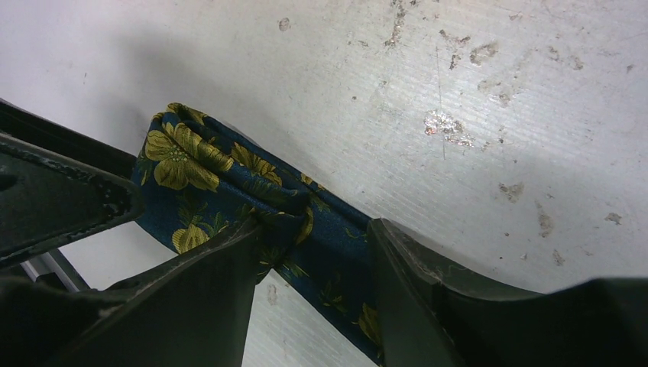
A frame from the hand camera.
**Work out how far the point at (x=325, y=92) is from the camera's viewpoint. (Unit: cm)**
16 centimeters

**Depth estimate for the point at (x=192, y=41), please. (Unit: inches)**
8 inches

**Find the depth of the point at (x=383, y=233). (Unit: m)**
0.12 meters

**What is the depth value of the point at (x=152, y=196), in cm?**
15 centimeters

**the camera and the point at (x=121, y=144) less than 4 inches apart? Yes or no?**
no

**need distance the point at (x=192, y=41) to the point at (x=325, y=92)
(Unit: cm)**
10 centimeters

